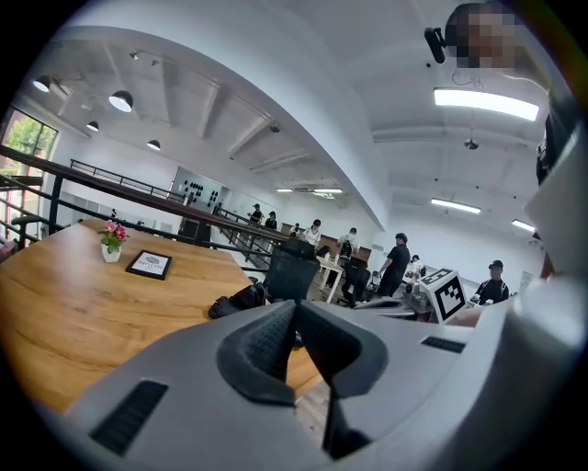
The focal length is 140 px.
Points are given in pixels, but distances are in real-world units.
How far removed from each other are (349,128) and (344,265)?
2.291 meters

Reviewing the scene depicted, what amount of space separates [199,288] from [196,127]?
229.65 inches

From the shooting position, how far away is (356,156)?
80.19 inches

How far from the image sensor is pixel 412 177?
268.8cm

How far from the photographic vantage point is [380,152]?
8.218 ft

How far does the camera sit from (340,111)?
1.597 metres

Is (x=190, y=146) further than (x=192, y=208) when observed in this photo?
Yes

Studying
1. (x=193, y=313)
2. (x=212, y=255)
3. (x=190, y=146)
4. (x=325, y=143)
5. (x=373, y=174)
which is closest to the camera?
(x=193, y=313)

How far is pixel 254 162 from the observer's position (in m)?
5.172

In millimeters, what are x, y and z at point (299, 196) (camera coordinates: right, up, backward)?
(259, 1621, -5886)

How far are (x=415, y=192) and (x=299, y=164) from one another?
147.75 inches

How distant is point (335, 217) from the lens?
5.133 metres

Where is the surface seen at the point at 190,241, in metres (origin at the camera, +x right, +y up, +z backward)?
(-0.782, -0.059, -0.907)

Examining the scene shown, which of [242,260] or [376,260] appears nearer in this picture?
[242,260]

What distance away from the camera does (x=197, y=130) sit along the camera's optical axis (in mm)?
3671

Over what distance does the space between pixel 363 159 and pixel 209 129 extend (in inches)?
194.40

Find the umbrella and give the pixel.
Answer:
[237, 301]

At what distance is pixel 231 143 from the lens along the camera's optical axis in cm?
439.6
